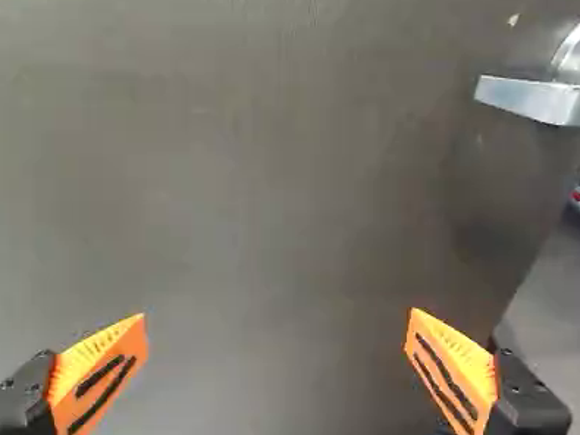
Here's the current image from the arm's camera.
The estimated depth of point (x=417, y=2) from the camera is 21.4 cm.
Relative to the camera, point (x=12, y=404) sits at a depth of 9.8 cm.
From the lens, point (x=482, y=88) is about 24.9 cm away.
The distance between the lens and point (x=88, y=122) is 18.2 cm.
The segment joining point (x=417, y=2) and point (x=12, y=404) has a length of 26.8 cm.
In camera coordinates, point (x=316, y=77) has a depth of 21.4 cm.
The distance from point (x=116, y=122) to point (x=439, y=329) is 19.2 cm.
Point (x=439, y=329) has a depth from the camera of 15.7 cm.
